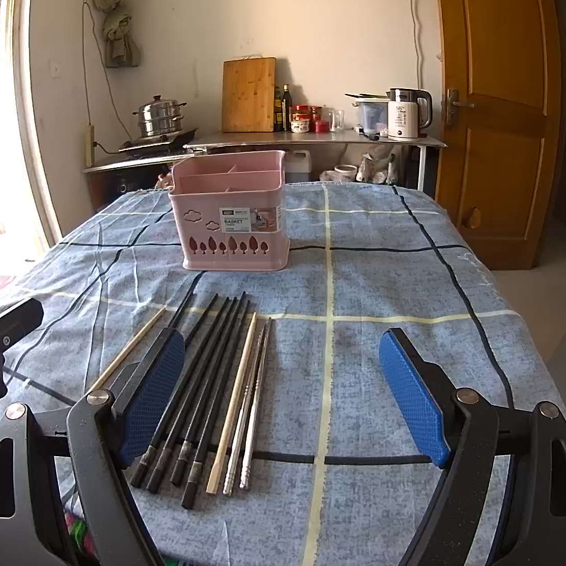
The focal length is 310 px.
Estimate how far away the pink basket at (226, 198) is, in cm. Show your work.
Real span ≈ 14.2 cm
Edge pixels: (174, 216), (283, 210)
Span in pixels = √((283 − 174)² + (216 − 210)²) = 109 px
Depth = focal length × real span / span in pixels = 310 × 14.2 / 109 = 40.4 cm
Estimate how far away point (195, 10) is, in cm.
140.9
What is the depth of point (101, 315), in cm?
33.4
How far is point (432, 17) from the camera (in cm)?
124.7
